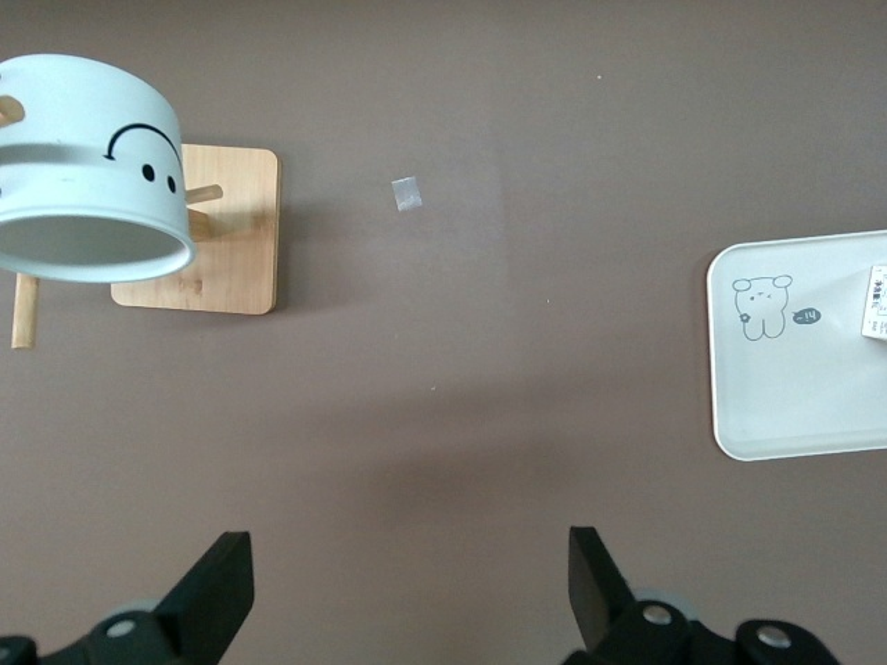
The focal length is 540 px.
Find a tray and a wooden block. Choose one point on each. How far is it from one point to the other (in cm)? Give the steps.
Tray: at (798, 380), depth ≈ 54.1 cm
Wooden block: at (232, 273), depth ≈ 52.3 cm
Offset in the image plane ≈ 57.7 cm
Depth offset = 54.1 − 52.3 = 1.8 cm
Total distance = √(offset in the image plane² + depth offset²) = √(57.7² + 1.8²) = 57.7 cm
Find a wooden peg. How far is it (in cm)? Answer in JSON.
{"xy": [25, 284], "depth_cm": 29.9}
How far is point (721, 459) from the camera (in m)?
0.550
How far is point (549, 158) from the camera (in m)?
0.523
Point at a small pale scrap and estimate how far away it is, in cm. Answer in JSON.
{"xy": [408, 197], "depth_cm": 52.7}
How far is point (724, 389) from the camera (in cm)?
54.0
